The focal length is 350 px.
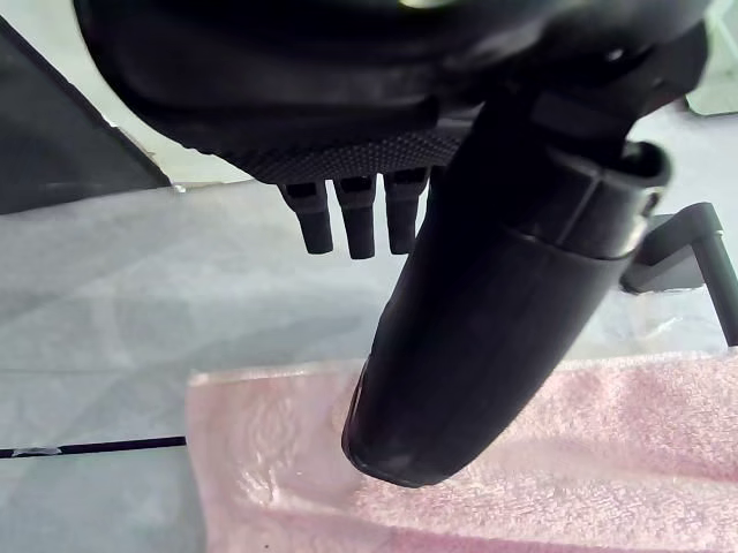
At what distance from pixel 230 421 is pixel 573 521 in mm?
166

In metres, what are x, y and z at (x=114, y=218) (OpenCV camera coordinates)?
(-0.230, -0.061, 0.295)

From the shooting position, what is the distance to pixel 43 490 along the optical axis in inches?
8.80

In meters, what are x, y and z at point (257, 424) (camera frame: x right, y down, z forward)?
(-0.063, 0.065, 0.171)

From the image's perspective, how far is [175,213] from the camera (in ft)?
0.966

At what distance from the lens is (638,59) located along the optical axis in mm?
42

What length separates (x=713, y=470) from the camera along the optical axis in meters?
0.159

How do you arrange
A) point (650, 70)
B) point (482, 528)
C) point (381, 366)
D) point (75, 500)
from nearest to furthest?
point (650, 70) < point (381, 366) < point (482, 528) < point (75, 500)

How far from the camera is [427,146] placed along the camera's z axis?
69 mm

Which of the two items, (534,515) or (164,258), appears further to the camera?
(164,258)

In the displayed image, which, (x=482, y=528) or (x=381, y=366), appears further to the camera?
(x=482, y=528)

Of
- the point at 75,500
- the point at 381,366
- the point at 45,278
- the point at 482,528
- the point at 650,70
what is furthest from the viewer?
the point at 45,278

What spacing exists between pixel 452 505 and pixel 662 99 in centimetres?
16.8

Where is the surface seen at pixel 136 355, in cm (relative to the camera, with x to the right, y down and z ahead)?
(-18.0, 4.7, 25.1)

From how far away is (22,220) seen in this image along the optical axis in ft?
0.978

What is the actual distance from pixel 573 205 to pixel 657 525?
7.27 inches

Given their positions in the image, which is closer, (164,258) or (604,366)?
(604,366)

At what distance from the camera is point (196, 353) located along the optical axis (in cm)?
24.9

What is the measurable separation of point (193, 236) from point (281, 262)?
80mm

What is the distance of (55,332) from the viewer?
10.30 inches

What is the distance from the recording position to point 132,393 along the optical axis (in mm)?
241

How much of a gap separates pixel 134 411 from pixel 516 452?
0.793 ft

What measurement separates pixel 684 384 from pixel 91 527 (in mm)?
349
